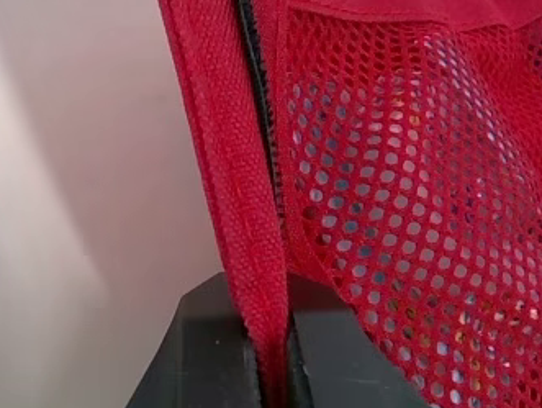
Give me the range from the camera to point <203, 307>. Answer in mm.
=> 73 mm
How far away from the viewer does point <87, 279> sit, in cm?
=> 10.3 cm
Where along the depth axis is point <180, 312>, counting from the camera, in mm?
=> 72 mm
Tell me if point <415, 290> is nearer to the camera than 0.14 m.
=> yes
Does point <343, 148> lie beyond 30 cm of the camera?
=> no
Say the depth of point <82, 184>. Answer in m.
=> 0.110 m
